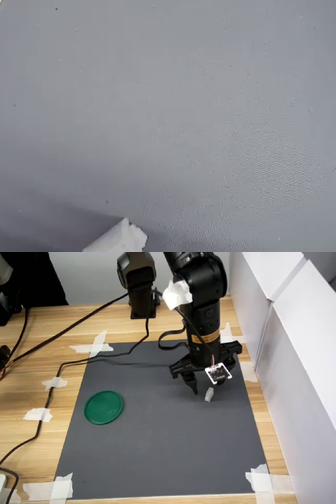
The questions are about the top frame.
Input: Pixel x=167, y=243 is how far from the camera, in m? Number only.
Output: 0.11
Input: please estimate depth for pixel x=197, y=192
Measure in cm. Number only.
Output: 12
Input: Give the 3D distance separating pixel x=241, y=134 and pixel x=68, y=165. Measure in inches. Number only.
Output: 3
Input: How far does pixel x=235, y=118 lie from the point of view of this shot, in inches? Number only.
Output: 5
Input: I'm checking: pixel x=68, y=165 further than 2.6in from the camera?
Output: Yes.
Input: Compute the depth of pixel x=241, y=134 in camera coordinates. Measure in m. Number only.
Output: 0.12
